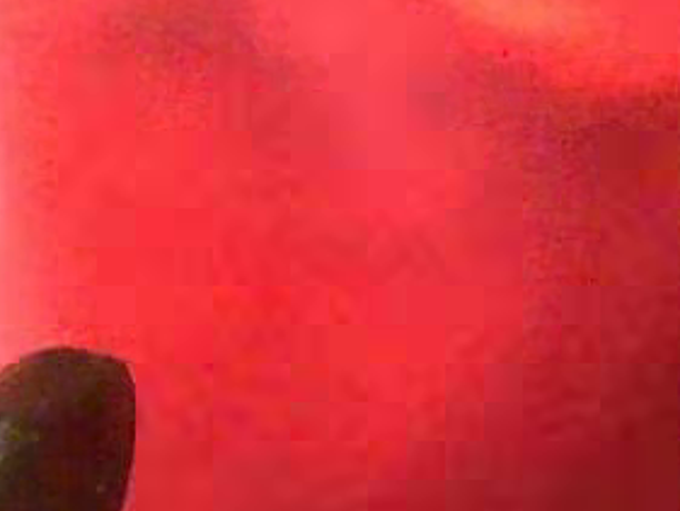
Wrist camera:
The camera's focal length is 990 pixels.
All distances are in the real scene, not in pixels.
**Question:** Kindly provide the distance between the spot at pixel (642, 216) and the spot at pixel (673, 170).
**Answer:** 0.005 m

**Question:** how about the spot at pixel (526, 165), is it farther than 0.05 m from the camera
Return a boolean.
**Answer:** True

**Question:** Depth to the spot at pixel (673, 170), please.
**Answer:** 0.091 m

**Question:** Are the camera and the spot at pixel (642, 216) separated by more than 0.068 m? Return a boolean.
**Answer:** True

